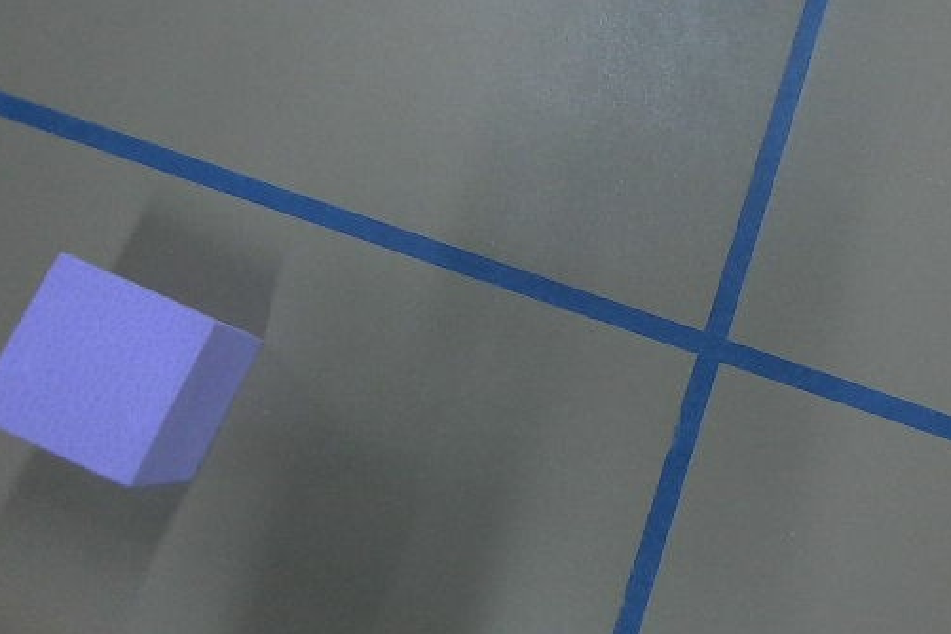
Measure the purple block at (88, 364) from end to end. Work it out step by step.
True size ~ 8.0 cm
Edges: (15, 330), (218, 425)
Apparent size = sqrt((218 - 15)**2 + (425 - 330)**2) = 224 px
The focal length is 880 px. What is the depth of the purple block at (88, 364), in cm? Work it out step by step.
Distance from the camera = focal length * true size / apparent size = 880 * 8.0 / 224 = 31.4 cm
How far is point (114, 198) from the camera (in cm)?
37.1
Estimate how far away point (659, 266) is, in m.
0.383
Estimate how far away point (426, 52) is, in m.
0.395
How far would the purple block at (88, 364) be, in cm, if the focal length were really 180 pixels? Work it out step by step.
Distance from the camera = focal length * true size / apparent size = 180 * 8.0 / 224 = 6.4 cm
